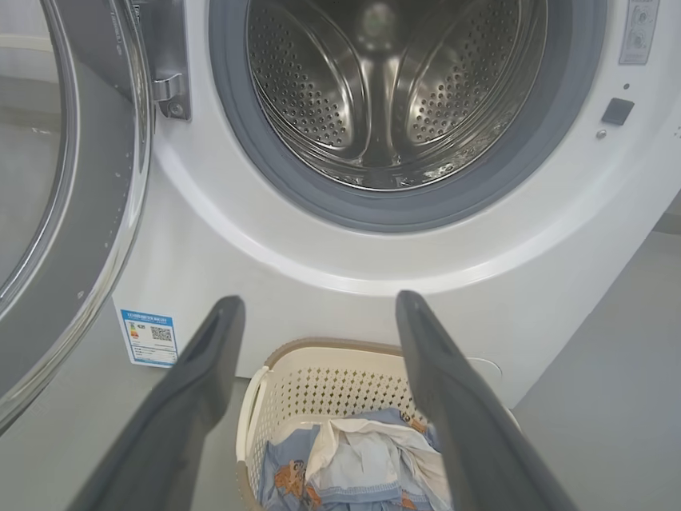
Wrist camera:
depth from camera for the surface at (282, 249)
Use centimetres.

43.1

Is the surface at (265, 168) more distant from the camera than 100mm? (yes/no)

yes

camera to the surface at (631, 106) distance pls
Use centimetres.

33.3

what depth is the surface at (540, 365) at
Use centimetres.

53.1

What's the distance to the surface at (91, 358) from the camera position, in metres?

0.566

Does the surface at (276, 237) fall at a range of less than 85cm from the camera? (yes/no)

yes

